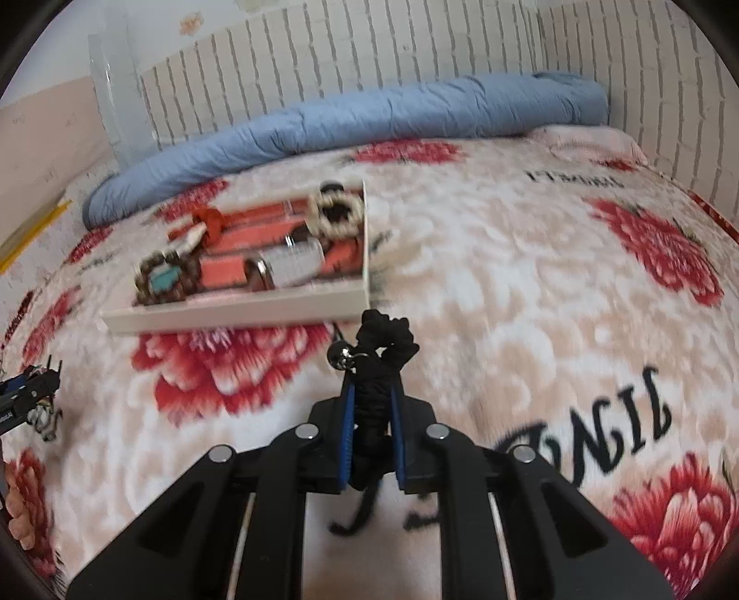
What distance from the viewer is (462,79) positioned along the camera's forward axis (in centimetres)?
65.9

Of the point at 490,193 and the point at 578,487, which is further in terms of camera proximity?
the point at 490,193

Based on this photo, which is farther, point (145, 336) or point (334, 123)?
point (334, 123)

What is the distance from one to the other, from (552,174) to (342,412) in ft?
1.895

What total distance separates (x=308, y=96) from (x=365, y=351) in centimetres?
119.7

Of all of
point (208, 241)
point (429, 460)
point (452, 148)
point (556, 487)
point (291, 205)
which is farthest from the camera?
point (452, 148)

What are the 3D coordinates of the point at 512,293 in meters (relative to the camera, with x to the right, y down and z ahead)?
(0.120, -0.008, 0.219)

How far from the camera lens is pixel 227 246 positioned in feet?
1.157

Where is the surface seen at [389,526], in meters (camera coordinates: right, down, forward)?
(0.010, 0.114, 0.112)

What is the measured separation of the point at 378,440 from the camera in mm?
99

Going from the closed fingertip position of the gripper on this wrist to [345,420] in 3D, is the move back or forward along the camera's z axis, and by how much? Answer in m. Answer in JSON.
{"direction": "back", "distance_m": 0.047}

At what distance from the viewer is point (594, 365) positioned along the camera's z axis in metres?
0.155

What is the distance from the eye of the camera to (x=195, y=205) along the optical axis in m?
0.566

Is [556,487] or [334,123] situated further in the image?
[334,123]

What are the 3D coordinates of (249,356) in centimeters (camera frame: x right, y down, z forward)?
(-9.9, 4.4, 21.6)

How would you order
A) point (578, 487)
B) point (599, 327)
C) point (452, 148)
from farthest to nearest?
point (452, 148)
point (599, 327)
point (578, 487)

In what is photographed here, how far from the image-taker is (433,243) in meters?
0.286

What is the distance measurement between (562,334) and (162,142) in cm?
156.8

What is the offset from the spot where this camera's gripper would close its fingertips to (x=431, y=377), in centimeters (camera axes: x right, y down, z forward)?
(3.9, 1.3, 5.1)

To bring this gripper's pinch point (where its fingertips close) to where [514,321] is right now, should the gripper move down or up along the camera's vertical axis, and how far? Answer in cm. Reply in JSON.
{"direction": "up", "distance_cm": 2.2}

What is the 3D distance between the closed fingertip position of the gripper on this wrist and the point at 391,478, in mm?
59

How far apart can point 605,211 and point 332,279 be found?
424 millimetres

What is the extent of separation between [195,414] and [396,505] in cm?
15.8

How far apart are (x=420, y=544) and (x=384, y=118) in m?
0.816

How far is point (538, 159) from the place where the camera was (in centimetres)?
50.3

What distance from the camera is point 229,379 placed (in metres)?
0.198

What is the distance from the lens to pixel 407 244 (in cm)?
29.4
